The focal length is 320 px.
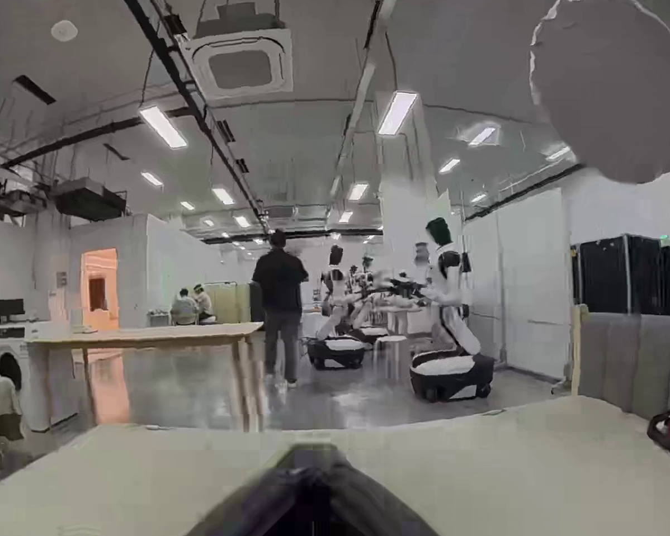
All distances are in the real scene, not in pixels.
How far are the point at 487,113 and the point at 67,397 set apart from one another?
893.2 cm

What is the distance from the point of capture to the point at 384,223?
242.49 inches

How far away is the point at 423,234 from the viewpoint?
6.034 metres

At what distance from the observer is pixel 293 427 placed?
207.3cm

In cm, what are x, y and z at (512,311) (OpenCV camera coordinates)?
(191.3, 42.0, 308.3)

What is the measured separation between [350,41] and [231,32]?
3052 millimetres

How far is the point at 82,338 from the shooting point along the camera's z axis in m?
1.629

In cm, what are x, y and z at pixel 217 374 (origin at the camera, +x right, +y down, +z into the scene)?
(-157.5, 141.1, 391.0)

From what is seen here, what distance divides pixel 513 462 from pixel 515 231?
9.503 feet

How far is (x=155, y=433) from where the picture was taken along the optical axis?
0.914 m

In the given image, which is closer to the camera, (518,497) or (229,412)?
(518,497)

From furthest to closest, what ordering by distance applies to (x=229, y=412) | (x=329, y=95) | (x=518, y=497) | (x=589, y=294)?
(x=329, y=95) > (x=589, y=294) > (x=229, y=412) > (x=518, y=497)

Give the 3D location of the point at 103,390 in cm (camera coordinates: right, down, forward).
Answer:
(-275.7, 138.8, 290.8)

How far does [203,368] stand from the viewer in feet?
14.361

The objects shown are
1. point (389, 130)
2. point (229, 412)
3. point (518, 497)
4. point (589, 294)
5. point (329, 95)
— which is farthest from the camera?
point (329, 95)

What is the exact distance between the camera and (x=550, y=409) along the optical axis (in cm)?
94.2

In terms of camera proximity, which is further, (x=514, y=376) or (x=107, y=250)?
(x=107, y=250)

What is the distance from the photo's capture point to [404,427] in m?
0.986

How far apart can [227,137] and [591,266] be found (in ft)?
25.871

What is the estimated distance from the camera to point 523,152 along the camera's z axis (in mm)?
7901

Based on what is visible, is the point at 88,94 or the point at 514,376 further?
the point at 88,94

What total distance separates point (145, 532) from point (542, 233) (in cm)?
333.9

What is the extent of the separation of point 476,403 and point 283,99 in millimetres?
6468
